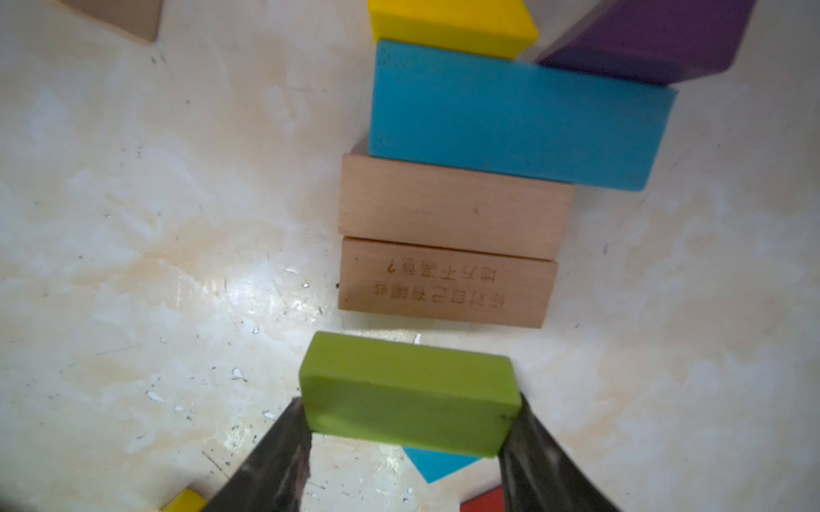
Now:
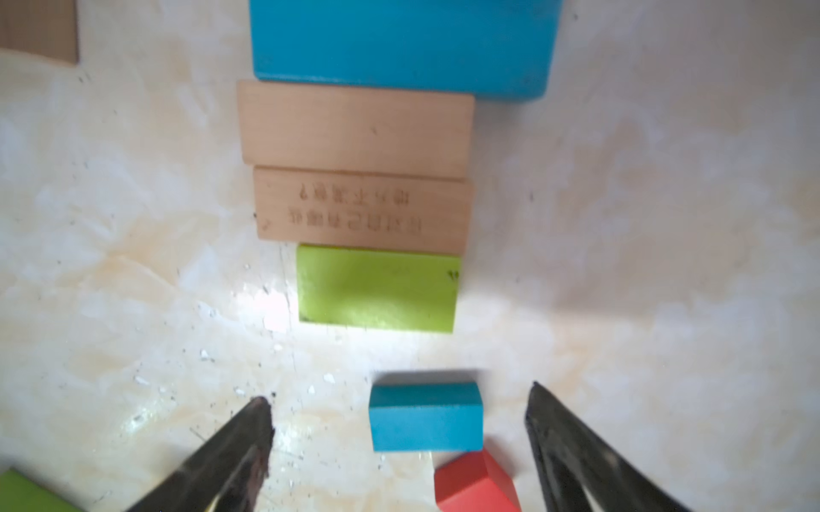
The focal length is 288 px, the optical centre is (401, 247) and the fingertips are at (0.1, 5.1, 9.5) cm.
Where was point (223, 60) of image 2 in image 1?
[325, 69]
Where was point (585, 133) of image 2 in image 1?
[663, 199]
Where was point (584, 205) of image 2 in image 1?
[650, 264]
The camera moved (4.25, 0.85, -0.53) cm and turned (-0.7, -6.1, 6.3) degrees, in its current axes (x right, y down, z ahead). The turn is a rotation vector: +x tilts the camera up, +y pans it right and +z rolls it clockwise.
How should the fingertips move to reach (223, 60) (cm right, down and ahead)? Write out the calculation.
Same point in image 1: (325, 69)
Lens distortion: small
Without the rotation = (325, 69) rotated by (0.7, 6.1, -6.3) degrees = (338, 76)
Parallax in x = 338 - 223 = 115 px
Pixels from centre = 338 - 401 = -63 px
Depth = (focal length · move right - pixels from centre · move ahead) / parallax = (288 · 4.25 - (-63) · (-0.53)) / 115 = (1224 - 33.39) / 115 = 1190.61 / 115 = 10.4 cm
Right of the camera ≈ -6.5 cm
Down from the camera ≈ -6.4 cm
Offset = (right, down, depth) - fingertips = (-6.5, -6.4, 10.4) - (0.1, 5.1, 9.5) = (-6.6, -11.5, 0.9) cm
Would closing now pinch that exact spot? no
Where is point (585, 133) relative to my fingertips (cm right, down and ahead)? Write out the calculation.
Same point in image 1: (663, 199)
Lens distortion: small
Without the rotation = (663, 199) rotated by (0.7, 6.1, -6.3) degrees = (718, 156)
Parallax in x = 718 - 585 = 133 px
Pixels from centre = 718 - 401 = 317 px
Depth = (focal length · move right - pixels from centre · move ahead) / parallax = (288 · 4.25 - 317 · (-0.53)) / 133 = (1224 - (-168.01)) / 133 = 1392.01 / 133 = 10.5 cm
Right of the camera ≈ 6.8 cm
Down from the camera ≈ -3.9 cm
Offset = (right, down, depth) - fingertips = (6.8, -3.9, 10.5) - (0.1, 5.1, 9.5) = (6.7, -9.0, 1.0) cm
Would closing now pinch that exact spot? no
